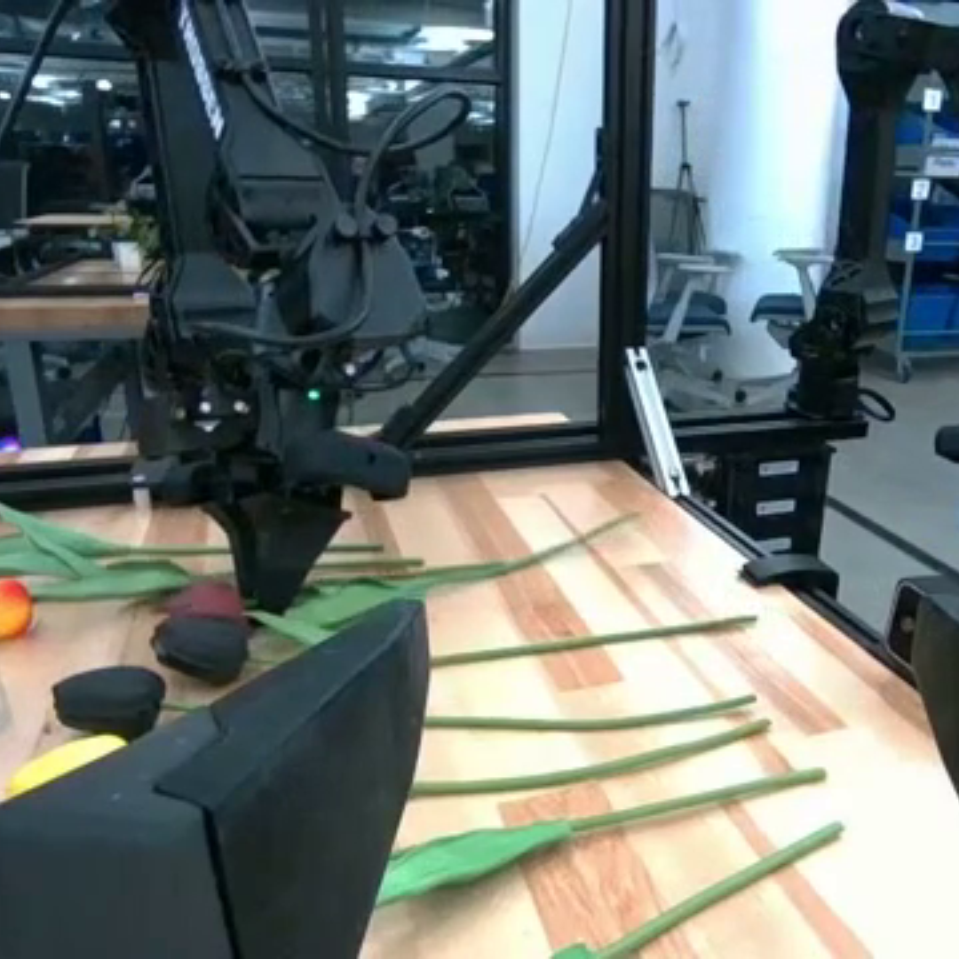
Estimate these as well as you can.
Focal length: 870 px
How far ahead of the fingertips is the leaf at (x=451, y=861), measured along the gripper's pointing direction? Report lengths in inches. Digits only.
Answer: 6.9
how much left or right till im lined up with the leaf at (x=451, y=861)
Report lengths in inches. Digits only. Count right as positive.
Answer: -2.8
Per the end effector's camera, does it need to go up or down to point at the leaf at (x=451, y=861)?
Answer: down
